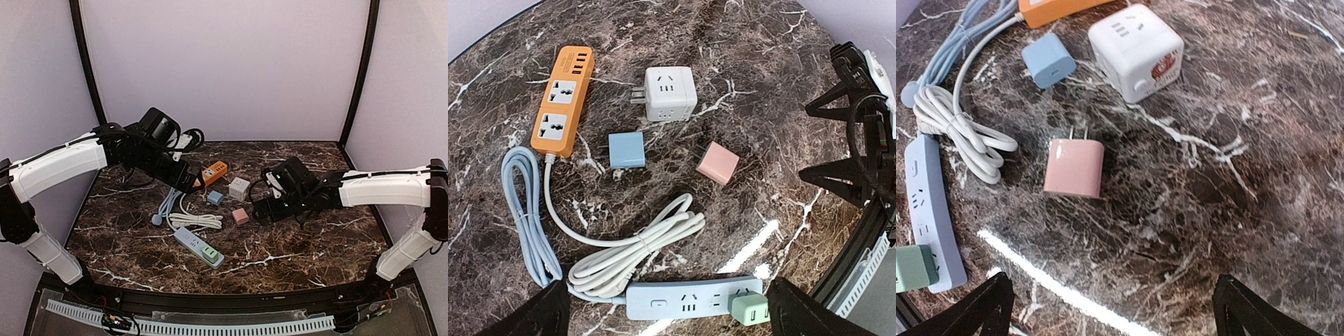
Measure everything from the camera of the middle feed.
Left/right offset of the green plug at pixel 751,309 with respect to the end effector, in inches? 3 in right
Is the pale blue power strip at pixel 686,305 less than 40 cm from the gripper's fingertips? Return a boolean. True
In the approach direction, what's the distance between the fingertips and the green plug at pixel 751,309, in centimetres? About 8 cm
